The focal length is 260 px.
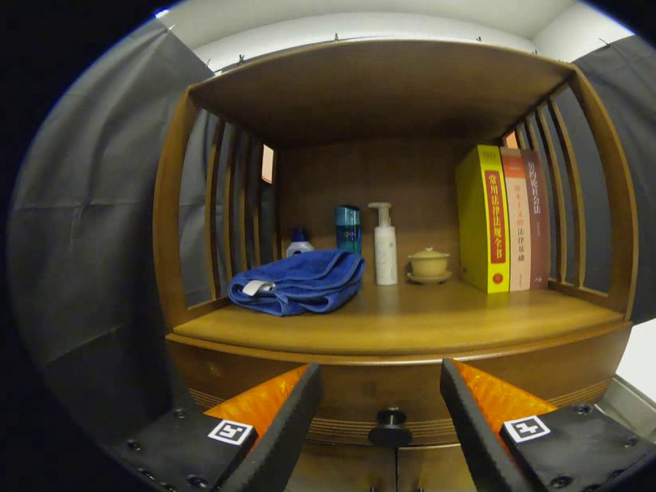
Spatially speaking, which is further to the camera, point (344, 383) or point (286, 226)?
point (286, 226)

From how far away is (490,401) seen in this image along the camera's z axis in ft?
0.246

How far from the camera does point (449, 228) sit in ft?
1.735

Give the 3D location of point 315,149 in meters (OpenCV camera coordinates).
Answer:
(-0.043, -0.282, 0.630)

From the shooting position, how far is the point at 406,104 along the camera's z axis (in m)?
0.407

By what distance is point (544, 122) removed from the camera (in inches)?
11.52

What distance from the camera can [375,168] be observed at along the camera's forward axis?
58.4 centimetres

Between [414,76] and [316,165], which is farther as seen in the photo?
[316,165]

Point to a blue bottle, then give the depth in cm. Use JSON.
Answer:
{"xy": [348, 228], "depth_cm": 53.1}

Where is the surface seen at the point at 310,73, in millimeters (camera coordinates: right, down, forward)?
(-45, -298, 313)

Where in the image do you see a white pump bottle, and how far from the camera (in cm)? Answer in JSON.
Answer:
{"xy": [385, 246], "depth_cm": 52.5}

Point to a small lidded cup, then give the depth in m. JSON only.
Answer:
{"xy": [429, 265], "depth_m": 0.457}

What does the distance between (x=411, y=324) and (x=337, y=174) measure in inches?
18.13

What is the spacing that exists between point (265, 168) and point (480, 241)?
19.84 inches

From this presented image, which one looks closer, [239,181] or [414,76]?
[414,76]

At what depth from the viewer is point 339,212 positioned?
533 mm

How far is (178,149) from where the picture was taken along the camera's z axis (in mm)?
309

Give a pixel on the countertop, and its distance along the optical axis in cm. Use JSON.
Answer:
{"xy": [408, 325], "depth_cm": 26.6}

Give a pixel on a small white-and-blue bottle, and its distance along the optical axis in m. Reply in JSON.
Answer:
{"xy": [300, 243], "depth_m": 0.576}

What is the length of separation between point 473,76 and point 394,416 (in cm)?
53.0

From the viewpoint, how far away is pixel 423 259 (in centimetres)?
46.1

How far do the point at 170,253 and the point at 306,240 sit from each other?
0.328 meters

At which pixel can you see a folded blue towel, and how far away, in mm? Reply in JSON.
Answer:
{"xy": [298, 282], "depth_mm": 356}
